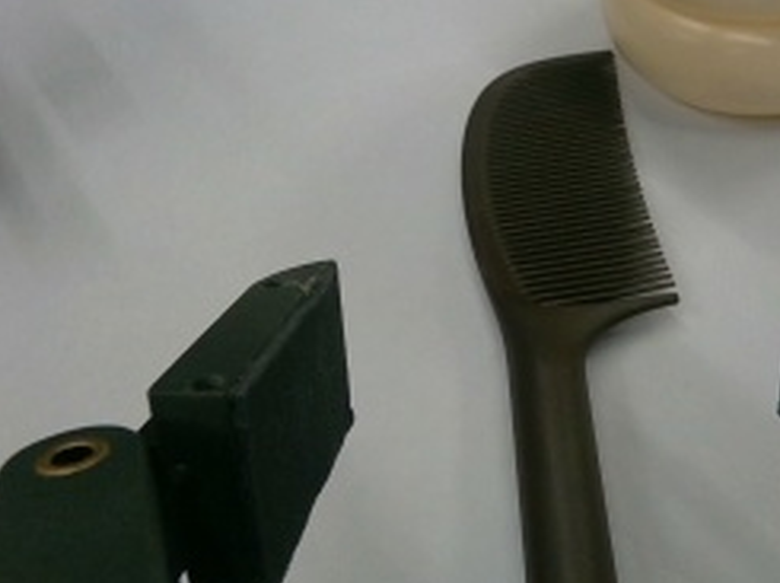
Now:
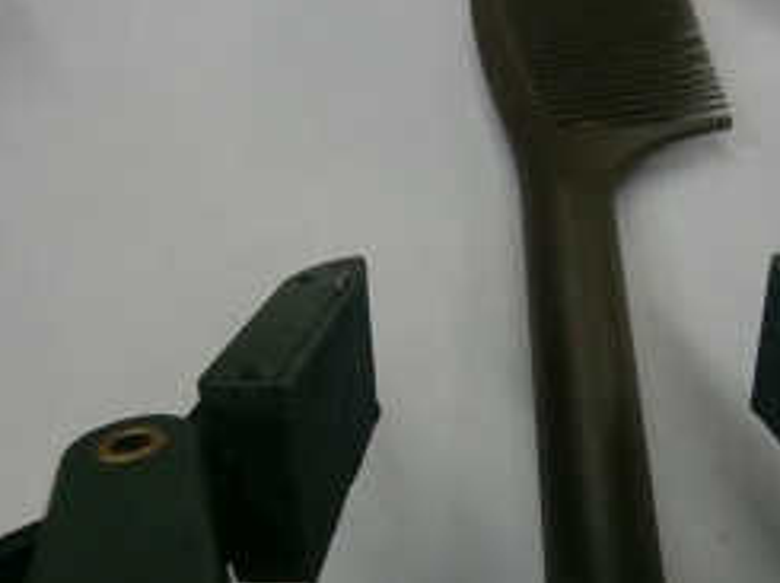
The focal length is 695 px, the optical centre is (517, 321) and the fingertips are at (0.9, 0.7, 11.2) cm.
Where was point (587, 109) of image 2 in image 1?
[558, 289]
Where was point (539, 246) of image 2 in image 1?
[523, 408]
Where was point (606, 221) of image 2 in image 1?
[579, 383]
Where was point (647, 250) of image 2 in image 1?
[615, 407]
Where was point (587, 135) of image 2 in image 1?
[559, 313]
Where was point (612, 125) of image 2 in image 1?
[580, 304]
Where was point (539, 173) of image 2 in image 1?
[521, 343]
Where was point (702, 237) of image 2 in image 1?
[659, 395]
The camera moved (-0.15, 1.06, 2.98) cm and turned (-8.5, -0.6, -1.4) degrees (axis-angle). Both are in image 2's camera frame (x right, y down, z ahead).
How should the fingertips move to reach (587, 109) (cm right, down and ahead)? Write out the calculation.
Same point in image 1: (558, 289)
Lens distortion: small
With the camera's turn undone = (558, 289) rotated by (8.5, 0.6, 1.4) degrees = (568, 185)
Parallax in y = 185 − 109 = 76 px
Pixels from centre = 185 − 321 = -136 px
Depth = (focal length × move down − pixels from centre × move ahead) ÷ parallax = (695 × 1.06 − (-136) × 2.98) ÷ 76 = (736.7 − (-405.28)) ÷ 76 = 1141.98 ÷ 76 = 15.0 cm
Right of the camera = (x − centre x) × depth ÷ focal length = (587 − 517) × 15.0 ÷ 695 = 1.5 cm
Down from the camera = (y − centre y) × depth ÷ focal length = (109 − 321) × 15.0 ÷ 695 = -4.6 cm
Offset = (right, down, depth) − fingertips = (1.5, -4.6, 15.0) − (0.9, 0.7, 11.2) = (0.6, -5.3, 3.8) cm
Would the fingertips close on that exact spot? no
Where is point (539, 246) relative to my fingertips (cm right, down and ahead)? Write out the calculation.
Same point in image 1: (523, 408)
Lens distortion: small
With the camera's turn undone = (523, 408) rotated by (8.5, 0.6, 1.4) degrees = (529, 305)
Parallax in y = 305 − 246 = 59 px
Pixels from centre = 305 − 321 = -16 px
Depth = (focal length × move down − pixels from centre × move ahead) ÷ parallax = (695 × 1.06 − (-16) × 2.98) ÷ 59 = (736.7 − (-47.68)) ÷ 59 = 784.38 ÷ 59 = 13.3 cm
Right of the camera = (x − centre x) × depth ÷ focal length = (539 − 517) × 13.3 ÷ 695 = 0.4 cm
Down from the camera = (y − centre y) × depth ÷ focal length = (246 − 321) × 13.3 ÷ 695 = -1.4 cm
Offset = (right, down, depth) − fingertips = (0.4, -1.4, 13.3) − (0.9, 0.7, 11.2) = (-0.5, -2.1, 2.1) cm
Would the fingertips close on that exact spot? no
